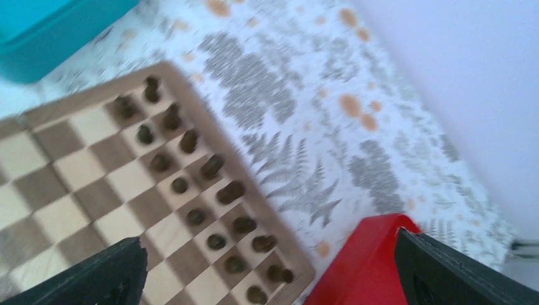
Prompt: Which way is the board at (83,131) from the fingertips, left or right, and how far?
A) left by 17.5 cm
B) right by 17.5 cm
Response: A)

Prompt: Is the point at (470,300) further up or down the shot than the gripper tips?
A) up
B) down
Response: B)

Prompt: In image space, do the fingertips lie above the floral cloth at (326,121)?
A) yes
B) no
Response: B)

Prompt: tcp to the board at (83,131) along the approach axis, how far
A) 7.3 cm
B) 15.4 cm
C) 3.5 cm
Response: B)

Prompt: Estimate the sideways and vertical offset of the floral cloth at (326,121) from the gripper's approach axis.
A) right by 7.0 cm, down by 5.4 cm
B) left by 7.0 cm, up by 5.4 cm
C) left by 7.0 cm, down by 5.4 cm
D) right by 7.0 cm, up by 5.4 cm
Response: A)

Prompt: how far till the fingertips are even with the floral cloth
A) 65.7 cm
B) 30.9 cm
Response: B)

